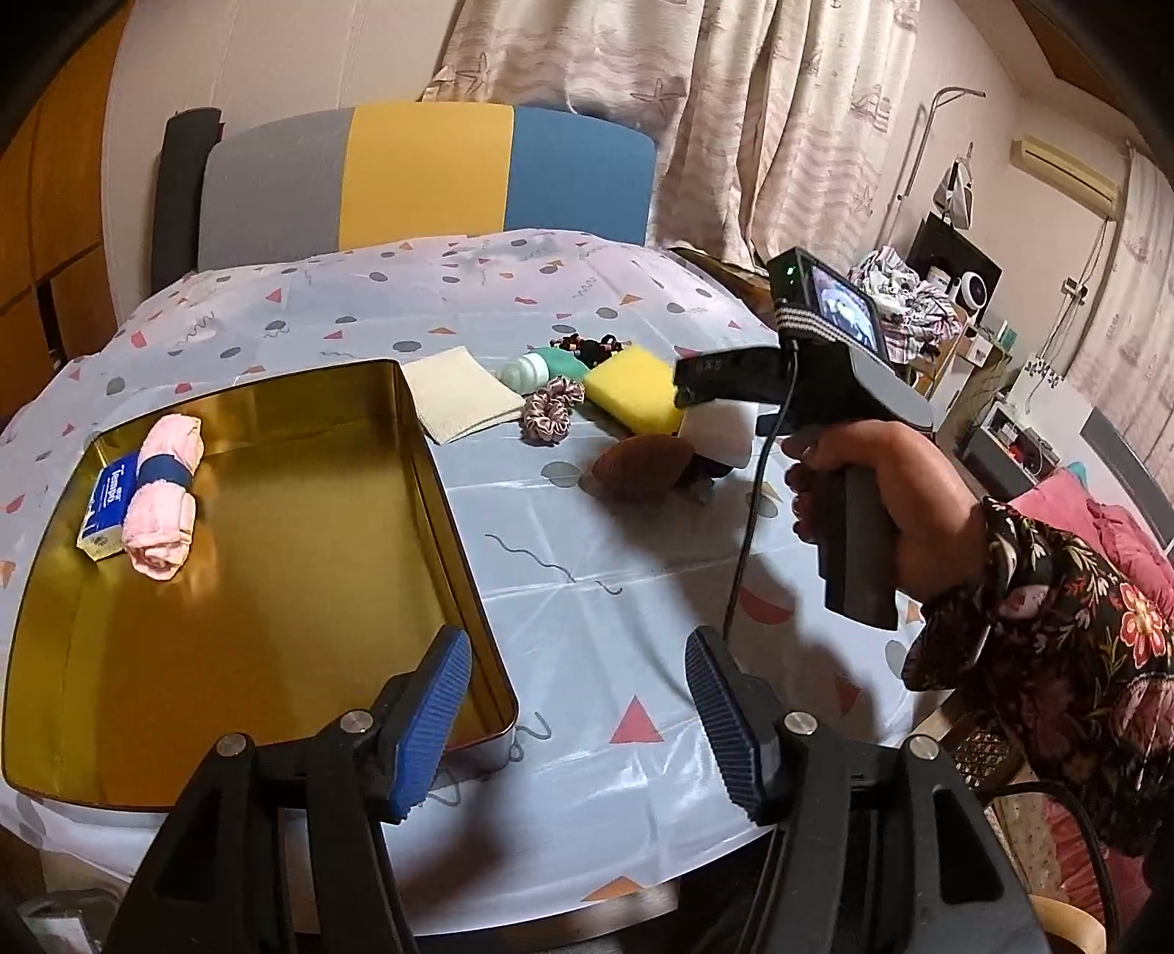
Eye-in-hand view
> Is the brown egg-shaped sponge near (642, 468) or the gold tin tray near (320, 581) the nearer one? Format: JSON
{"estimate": "gold tin tray"}
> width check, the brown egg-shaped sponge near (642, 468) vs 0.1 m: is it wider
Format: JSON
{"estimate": false}
